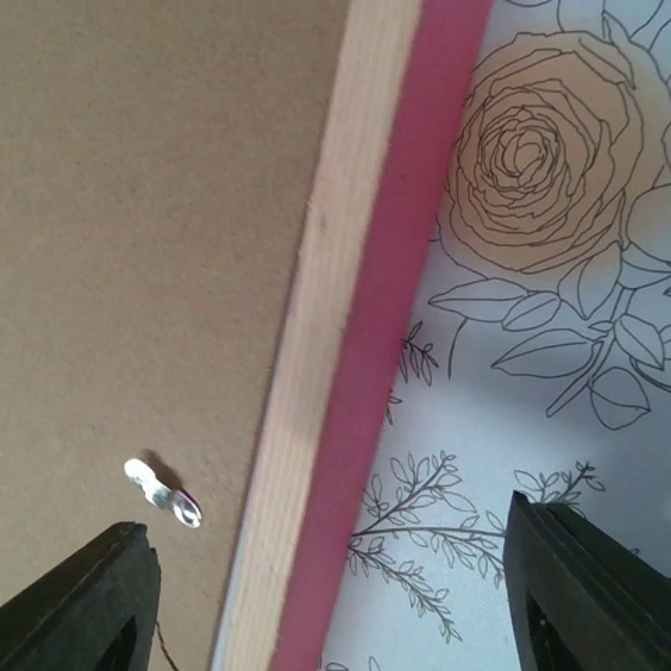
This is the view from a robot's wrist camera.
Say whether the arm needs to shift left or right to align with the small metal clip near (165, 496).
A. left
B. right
A. left
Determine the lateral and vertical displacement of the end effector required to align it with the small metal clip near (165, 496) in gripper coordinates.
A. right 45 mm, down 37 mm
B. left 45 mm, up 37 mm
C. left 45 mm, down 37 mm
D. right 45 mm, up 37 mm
C. left 45 mm, down 37 mm
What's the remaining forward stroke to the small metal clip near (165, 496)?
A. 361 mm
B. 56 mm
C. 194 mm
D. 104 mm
B. 56 mm
